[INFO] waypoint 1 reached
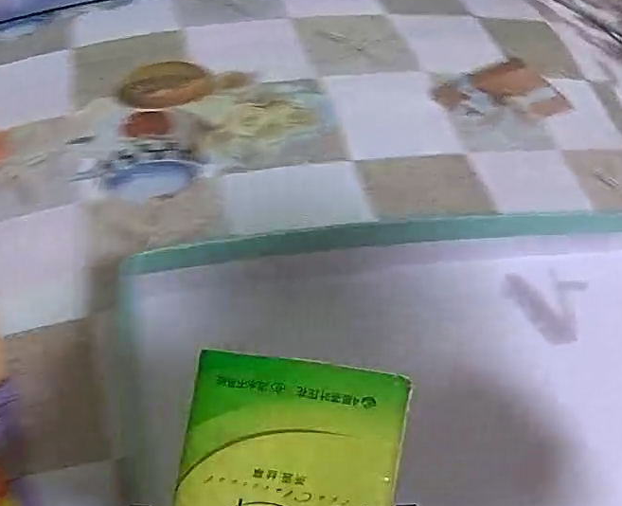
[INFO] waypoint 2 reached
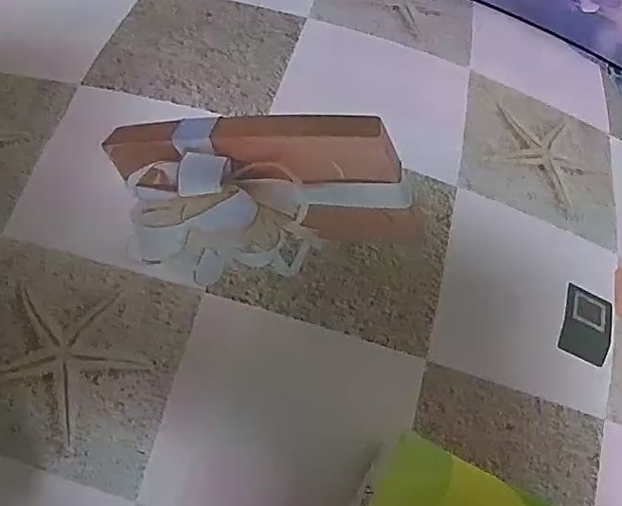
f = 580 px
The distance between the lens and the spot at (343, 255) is 6.9 in.
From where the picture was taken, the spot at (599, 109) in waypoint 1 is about 14.0 in away.
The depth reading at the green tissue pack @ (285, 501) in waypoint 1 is 4.2 in.
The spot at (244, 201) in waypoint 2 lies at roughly 7.0 in from the camera.
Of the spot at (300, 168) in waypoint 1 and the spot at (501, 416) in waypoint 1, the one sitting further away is the spot at (300, 168) in waypoint 1.
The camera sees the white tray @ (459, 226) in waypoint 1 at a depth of 9.7 in.
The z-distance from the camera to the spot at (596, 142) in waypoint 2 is 8.7 in.
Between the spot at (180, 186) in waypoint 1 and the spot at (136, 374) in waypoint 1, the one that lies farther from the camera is the spot at (180, 186) in waypoint 1.
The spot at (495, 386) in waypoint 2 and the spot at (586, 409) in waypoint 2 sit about 1.4 in from each other.
